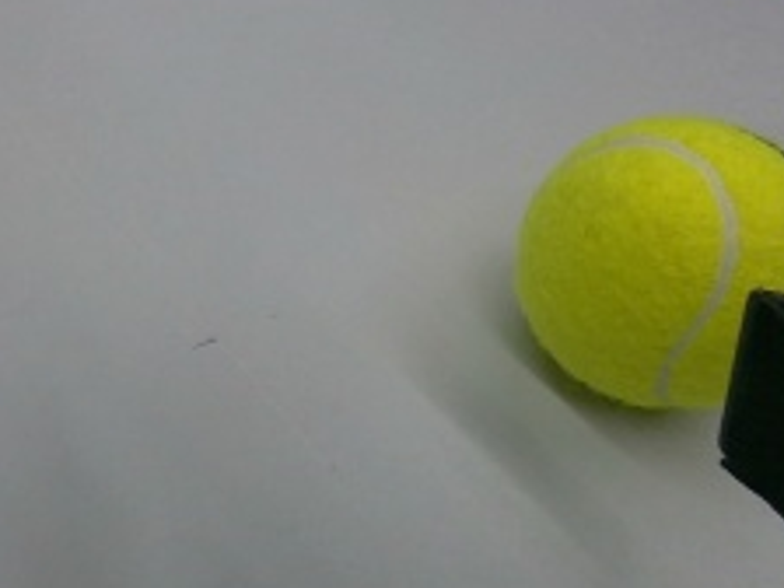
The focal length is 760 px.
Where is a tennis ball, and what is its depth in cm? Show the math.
Pixel: (673, 222)
Edge pixels: (556, 361), (781, 150)
Size in the image = √((781 − 556)² + (361 − 150)²) = 308 px
Physical size ≈ 6.3 cm
Distance = focal length × physical size / size in the image = 760 × 6.3 / 308 = 15.5 cm
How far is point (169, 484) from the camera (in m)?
0.15
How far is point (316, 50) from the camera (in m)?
0.28
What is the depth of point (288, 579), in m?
0.14
